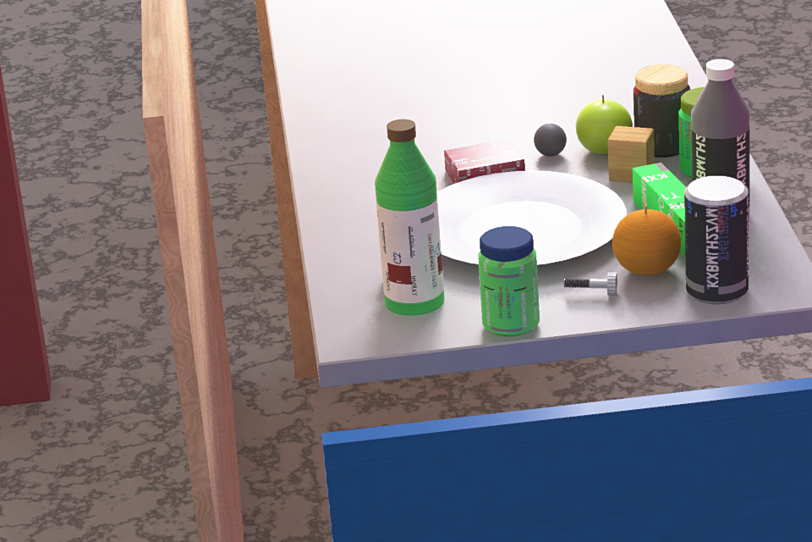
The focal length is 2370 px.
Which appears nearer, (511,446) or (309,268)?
(511,446)

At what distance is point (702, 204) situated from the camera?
8.012 ft

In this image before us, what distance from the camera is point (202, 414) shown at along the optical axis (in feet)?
8.10

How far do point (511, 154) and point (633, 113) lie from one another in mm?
159

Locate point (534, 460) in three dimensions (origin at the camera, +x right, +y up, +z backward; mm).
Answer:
(114, -167, -2092)

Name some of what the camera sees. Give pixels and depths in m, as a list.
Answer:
- box (482,160): 2.785 m
- bottle (721,128): 2.592 m

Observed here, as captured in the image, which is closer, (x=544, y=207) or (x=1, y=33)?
(x=544, y=207)

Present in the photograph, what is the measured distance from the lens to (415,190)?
2.46 metres

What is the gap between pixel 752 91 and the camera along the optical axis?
5262mm

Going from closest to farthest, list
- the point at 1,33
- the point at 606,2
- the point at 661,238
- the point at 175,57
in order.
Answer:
the point at 661,238 < the point at 175,57 < the point at 606,2 < the point at 1,33

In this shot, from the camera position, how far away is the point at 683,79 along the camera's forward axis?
278.8cm

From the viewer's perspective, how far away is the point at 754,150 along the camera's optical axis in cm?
498.9

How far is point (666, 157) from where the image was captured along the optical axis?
282.3cm

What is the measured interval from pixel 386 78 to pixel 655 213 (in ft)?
2.15

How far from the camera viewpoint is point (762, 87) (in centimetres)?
527.5

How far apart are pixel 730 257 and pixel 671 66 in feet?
1.39

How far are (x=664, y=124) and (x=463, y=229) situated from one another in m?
0.29

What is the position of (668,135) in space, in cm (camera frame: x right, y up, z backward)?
(31.1, 16.0, -280.5)
